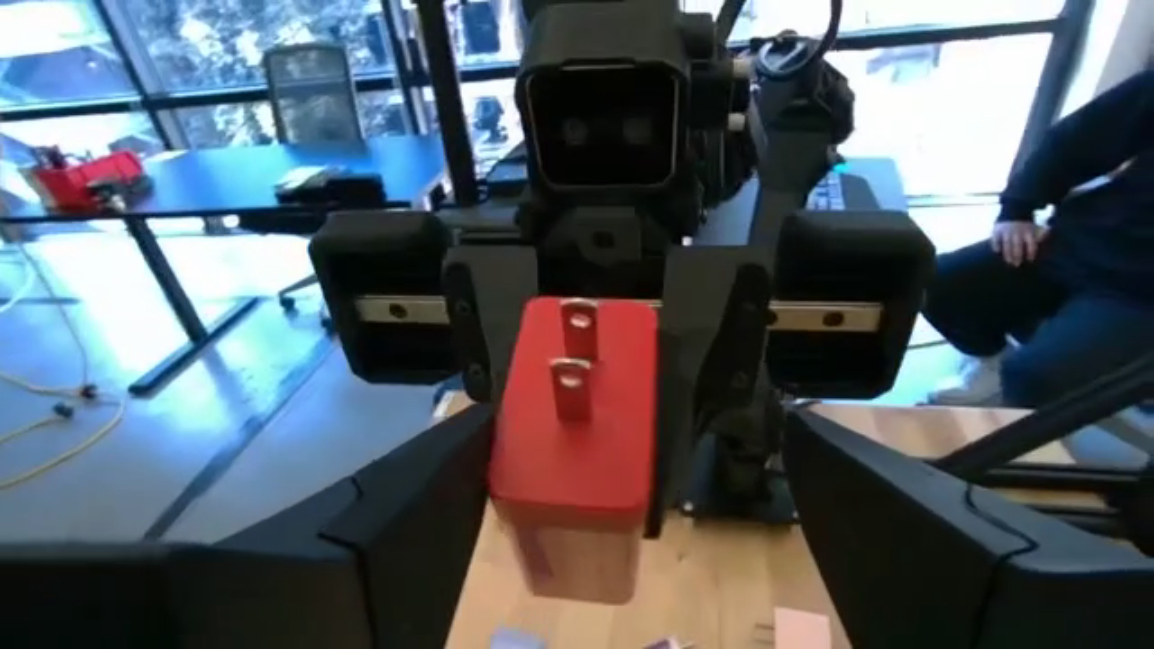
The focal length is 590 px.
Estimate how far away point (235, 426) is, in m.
2.190
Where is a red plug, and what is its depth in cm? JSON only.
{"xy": [570, 467], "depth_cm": 9.9}
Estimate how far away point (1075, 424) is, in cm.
48.5
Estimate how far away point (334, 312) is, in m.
0.193
